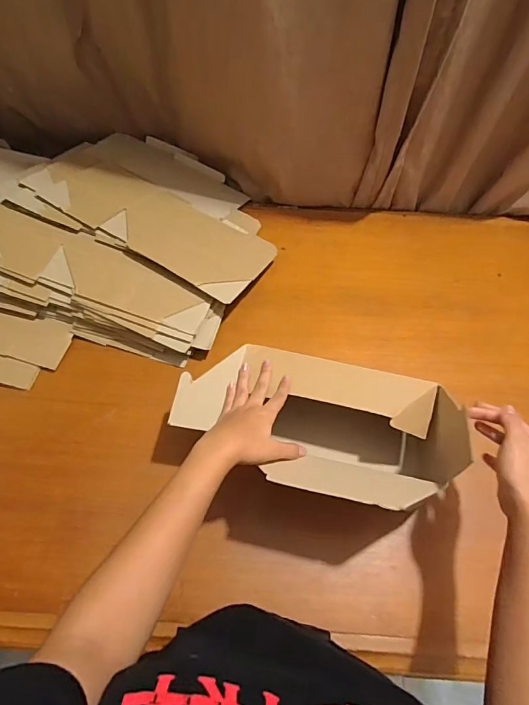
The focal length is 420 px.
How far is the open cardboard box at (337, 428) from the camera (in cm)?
56.6
